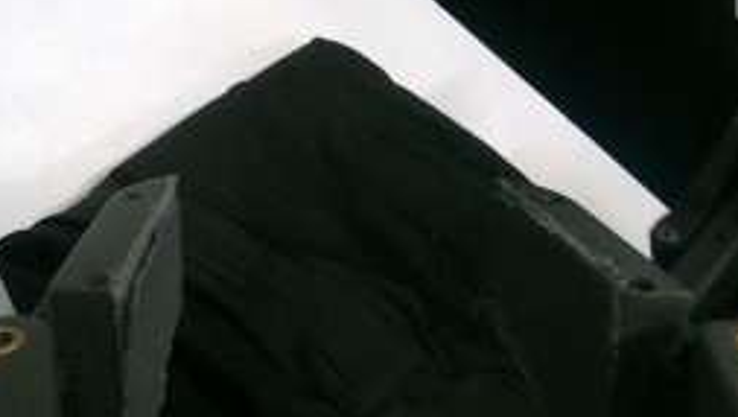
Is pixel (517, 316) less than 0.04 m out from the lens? no
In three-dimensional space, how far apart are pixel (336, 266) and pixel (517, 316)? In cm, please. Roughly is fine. 11 cm
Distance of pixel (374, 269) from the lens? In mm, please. 215 mm
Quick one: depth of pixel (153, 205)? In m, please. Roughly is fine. 0.09 m
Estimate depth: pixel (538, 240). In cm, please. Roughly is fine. 9 cm
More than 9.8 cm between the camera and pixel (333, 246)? yes
